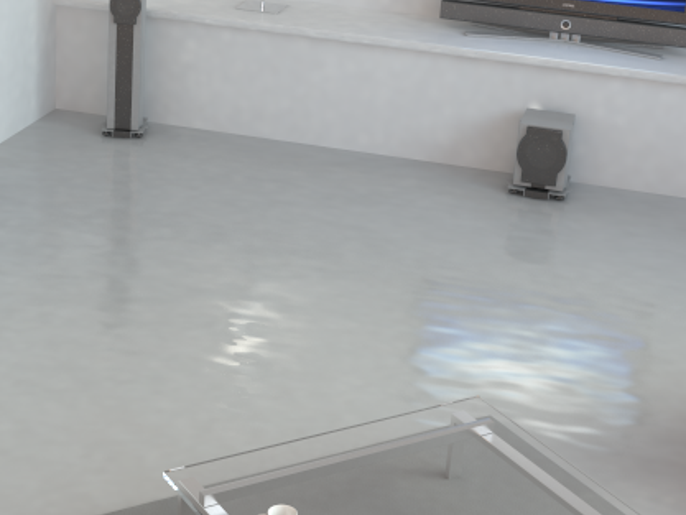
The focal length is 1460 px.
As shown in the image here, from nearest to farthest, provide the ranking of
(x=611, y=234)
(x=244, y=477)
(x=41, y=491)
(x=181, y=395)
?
(x=244, y=477) < (x=41, y=491) < (x=181, y=395) < (x=611, y=234)

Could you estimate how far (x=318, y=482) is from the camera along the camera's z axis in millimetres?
4124

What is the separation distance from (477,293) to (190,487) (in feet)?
7.82

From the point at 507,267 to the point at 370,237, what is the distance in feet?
2.13

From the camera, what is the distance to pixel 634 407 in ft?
17.4

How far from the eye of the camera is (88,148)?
755 cm

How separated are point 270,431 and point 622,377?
1.42 m

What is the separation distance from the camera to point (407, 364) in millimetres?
5503

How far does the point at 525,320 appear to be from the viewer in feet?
19.5

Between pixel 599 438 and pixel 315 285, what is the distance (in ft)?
5.02

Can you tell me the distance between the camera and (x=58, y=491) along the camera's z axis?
453cm

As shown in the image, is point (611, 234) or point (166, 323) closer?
point (166, 323)

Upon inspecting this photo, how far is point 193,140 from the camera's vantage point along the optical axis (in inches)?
307

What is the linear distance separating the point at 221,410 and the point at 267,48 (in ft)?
10.3

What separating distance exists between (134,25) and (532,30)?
216 centimetres

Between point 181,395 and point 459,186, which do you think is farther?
point 459,186

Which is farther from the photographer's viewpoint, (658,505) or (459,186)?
(459,186)

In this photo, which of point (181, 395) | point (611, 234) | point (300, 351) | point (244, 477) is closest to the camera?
point (244, 477)

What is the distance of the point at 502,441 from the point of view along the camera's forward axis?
14.5ft

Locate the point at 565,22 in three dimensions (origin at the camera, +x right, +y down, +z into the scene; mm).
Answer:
(1180, -1248, 7677)

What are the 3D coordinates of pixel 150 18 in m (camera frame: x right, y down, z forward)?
(-1.04, -1.29, 7.83)

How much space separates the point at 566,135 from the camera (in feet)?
23.6

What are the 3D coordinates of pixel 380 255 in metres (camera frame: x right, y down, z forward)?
(0.17, -0.01, 6.48)
